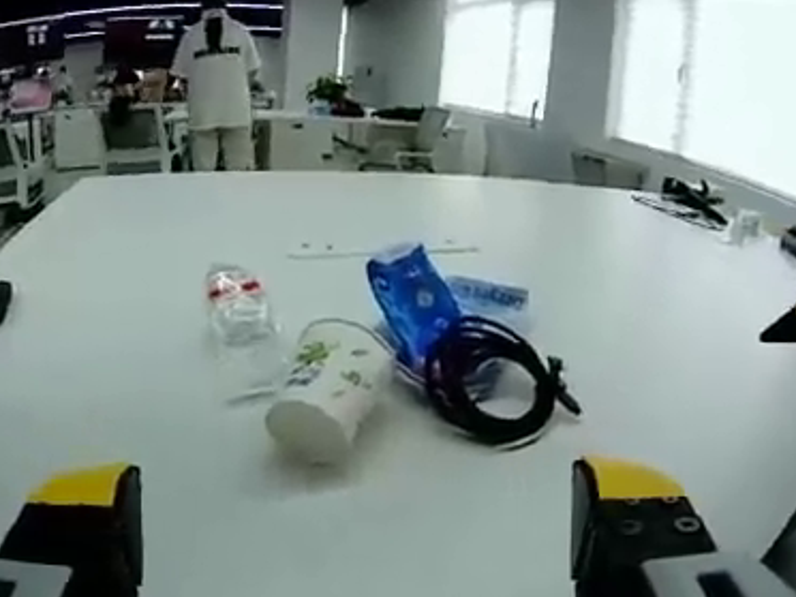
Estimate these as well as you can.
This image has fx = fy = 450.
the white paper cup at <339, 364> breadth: 5.5 cm
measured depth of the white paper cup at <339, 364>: 27.6 cm
